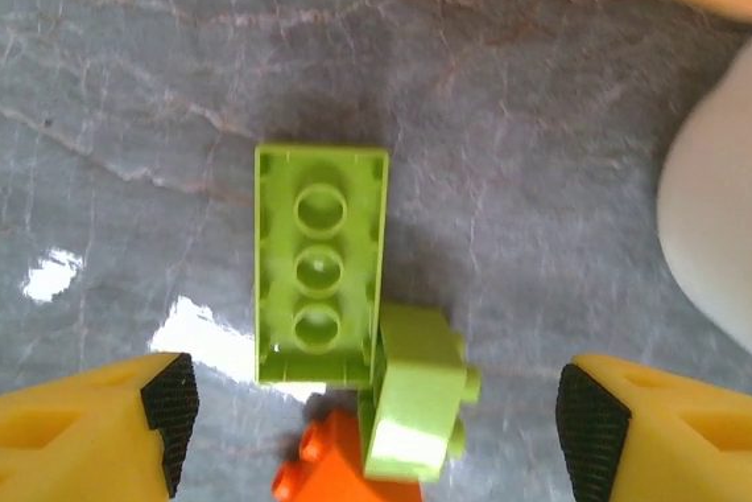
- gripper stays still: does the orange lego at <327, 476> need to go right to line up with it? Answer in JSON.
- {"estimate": true}
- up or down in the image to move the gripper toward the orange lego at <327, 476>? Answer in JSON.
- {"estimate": "down"}
